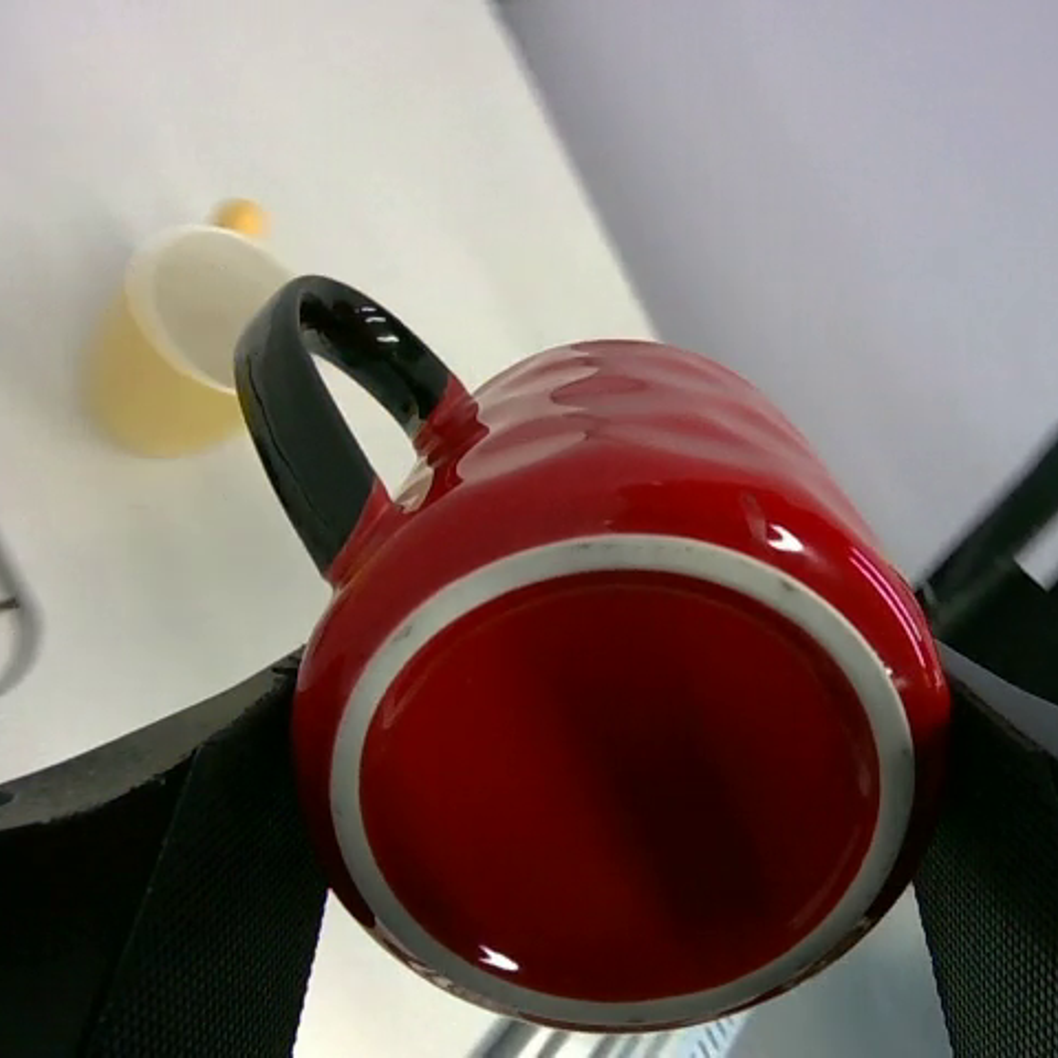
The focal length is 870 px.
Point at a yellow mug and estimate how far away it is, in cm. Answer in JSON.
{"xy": [162, 395], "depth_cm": 36.3}
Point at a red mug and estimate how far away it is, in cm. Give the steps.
Pixel: (622, 706)
Edge pixels: (297, 680), (908, 588)
Apparent span = √((908 - 297)² + (680 - 588)²) = 618 px
Real span ≈ 7.3 cm
Distance from the camera = focal length · real span / apparent span = 870 · 7.3 / 618 = 10.3 cm
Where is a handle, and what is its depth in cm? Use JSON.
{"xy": [322, 479], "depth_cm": 11.0}
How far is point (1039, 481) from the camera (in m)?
0.295
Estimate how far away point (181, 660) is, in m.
0.403
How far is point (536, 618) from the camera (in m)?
0.096
